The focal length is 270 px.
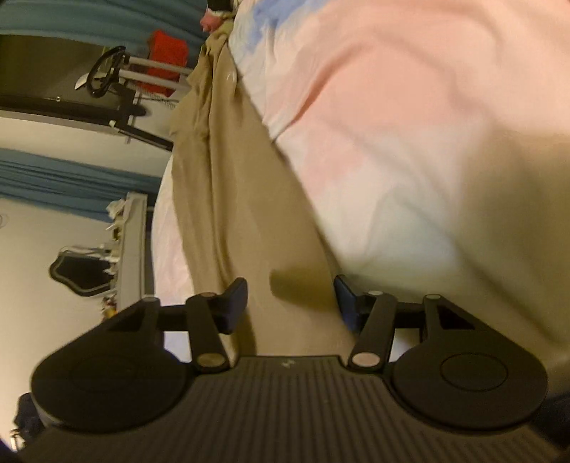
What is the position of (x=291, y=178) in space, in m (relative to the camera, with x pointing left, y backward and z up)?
(-0.002, -0.202, 0.035)

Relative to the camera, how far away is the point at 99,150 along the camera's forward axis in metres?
1.579

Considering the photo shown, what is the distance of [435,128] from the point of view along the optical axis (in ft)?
0.342

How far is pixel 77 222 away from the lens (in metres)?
1.724

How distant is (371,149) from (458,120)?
0.180ft

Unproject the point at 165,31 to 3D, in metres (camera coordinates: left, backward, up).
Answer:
(0.691, -1.061, 1.076)

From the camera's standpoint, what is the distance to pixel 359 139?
0.148 metres

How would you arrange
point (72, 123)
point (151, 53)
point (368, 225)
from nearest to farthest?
point (368, 225)
point (151, 53)
point (72, 123)

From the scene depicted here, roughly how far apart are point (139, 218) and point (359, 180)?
6.033 ft

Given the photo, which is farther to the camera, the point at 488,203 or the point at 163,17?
the point at 163,17

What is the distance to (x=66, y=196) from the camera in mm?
1598

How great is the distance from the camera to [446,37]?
94 millimetres

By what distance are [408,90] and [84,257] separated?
6.866 ft

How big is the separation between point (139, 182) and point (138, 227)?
0.486 m

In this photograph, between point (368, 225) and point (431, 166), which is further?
point (368, 225)

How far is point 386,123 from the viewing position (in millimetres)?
130

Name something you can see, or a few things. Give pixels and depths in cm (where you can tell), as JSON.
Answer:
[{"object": "bedspread", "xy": [410, 125], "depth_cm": 11.7}, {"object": "mirror", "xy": [77, 272]}, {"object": "white dresser", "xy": [132, 249], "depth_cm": 142.4}, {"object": "metal stand", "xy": [118, 75], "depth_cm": 79.2}]

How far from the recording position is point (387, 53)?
132 mm
